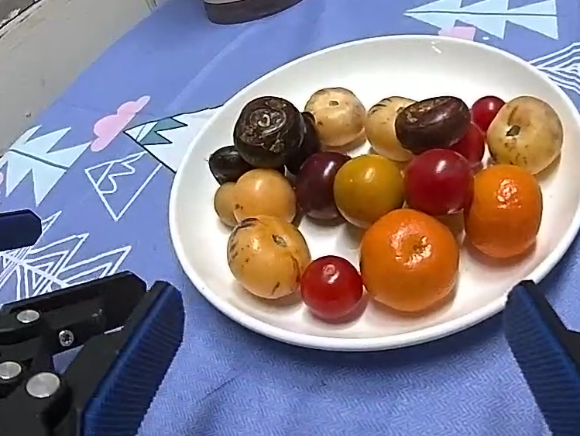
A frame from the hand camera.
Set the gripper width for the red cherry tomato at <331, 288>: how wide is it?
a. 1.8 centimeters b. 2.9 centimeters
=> b
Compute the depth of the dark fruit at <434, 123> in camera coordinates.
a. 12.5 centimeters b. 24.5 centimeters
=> b
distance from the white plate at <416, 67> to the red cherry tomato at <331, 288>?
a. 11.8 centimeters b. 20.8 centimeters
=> b
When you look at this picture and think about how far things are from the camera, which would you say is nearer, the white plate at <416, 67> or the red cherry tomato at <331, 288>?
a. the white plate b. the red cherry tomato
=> b
